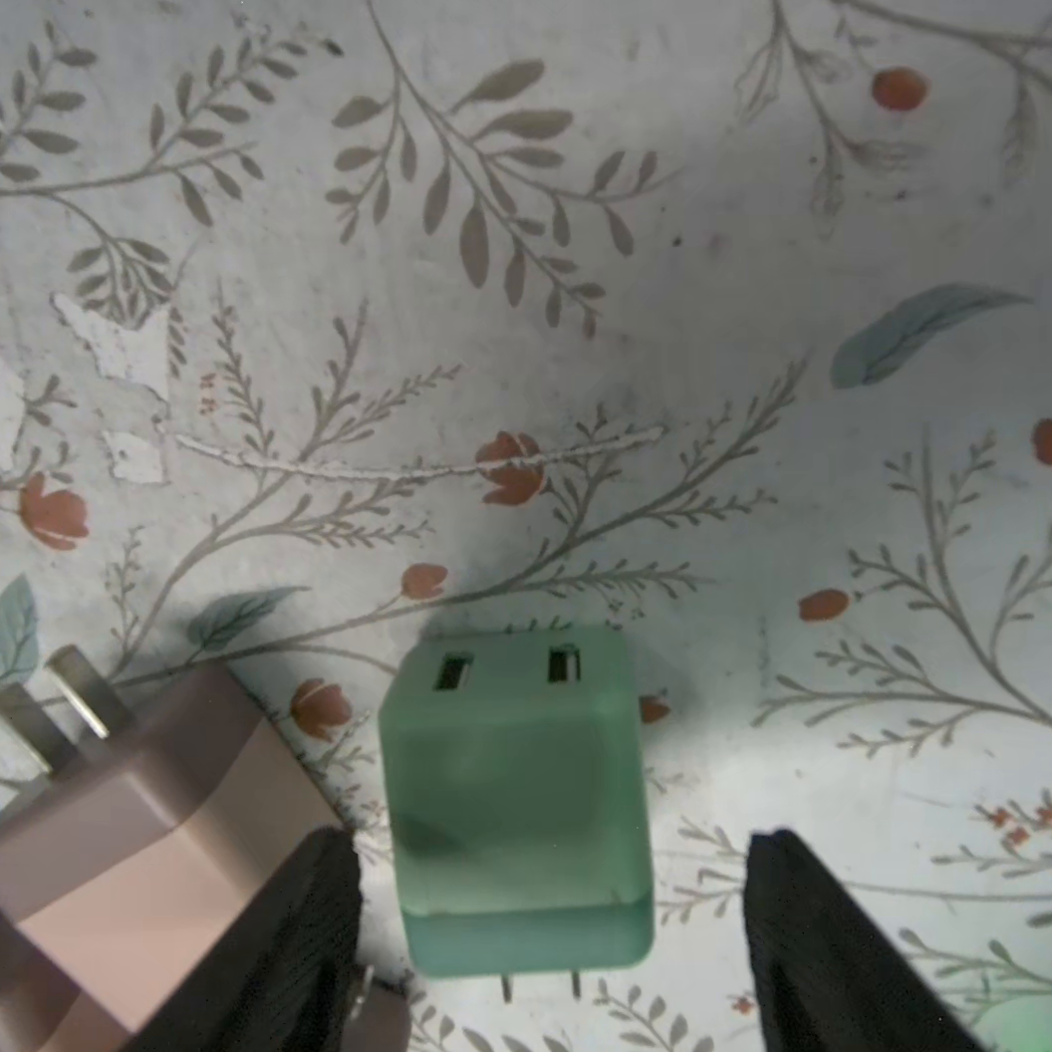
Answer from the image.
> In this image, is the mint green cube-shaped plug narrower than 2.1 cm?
nope
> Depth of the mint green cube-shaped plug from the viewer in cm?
10.0 cm
